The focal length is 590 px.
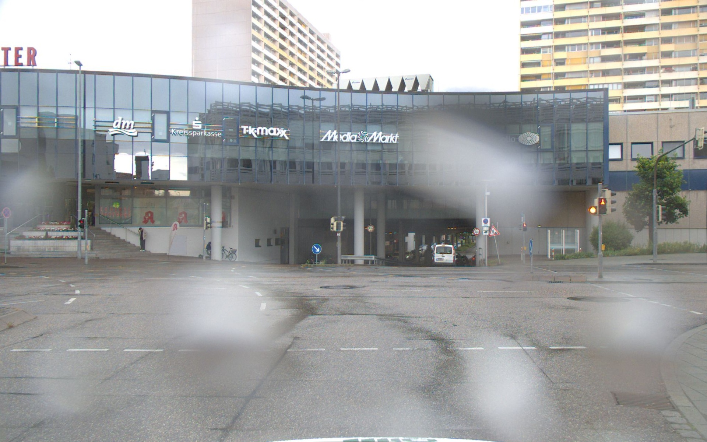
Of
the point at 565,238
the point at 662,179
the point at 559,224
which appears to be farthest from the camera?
the point at 559,224

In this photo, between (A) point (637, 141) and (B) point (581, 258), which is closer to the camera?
(B) point (581, 258)

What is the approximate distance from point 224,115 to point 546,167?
80.1 feet

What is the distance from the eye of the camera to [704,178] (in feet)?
162

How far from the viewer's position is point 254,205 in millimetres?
50772

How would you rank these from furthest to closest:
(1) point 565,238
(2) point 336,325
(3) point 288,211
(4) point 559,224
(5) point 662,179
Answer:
(3) point 288,211, (4) point 559,224, (1) point 565,238, (5) point 662,179, (2) point 336,325

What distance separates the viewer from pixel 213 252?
45.2 metres

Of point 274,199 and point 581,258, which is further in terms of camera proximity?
point 274,199

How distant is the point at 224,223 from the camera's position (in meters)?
45.8

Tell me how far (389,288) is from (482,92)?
32.5 meters

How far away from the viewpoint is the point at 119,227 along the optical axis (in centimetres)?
4529

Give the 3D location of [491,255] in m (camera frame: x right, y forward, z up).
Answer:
(11.57, 51.89, -3.18)

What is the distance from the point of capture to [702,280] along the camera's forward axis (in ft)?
64.0

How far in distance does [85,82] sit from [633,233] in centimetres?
4445

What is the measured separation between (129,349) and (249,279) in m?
14.5

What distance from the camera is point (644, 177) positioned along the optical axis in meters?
45.3

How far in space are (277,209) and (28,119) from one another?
22077 millimetres

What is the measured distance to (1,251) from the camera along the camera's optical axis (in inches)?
1590

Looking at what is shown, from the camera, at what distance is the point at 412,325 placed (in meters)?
10.0

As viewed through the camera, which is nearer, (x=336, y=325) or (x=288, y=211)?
(x=336, y=325)

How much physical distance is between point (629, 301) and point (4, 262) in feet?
118

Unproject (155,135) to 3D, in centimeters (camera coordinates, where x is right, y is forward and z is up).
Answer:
(-1407, 4099, 540)

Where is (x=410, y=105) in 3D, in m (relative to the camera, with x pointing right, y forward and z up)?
(3.98, 46.23, 8.27)
